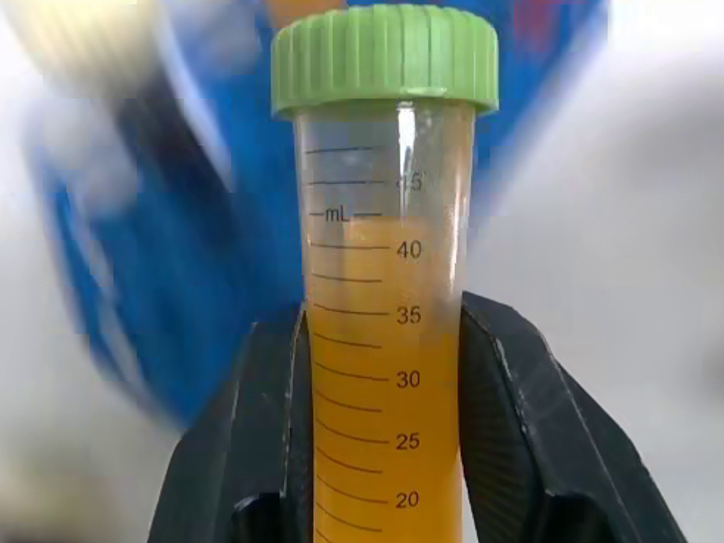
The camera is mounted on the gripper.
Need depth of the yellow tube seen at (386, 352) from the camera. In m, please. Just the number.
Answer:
0.084
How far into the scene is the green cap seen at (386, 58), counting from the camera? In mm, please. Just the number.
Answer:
75
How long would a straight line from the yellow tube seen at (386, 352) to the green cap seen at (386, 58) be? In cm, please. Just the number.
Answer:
4.0
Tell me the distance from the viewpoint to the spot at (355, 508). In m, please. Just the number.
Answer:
0.090
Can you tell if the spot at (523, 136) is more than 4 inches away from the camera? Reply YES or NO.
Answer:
YES
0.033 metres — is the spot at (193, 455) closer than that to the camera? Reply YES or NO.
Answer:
NO
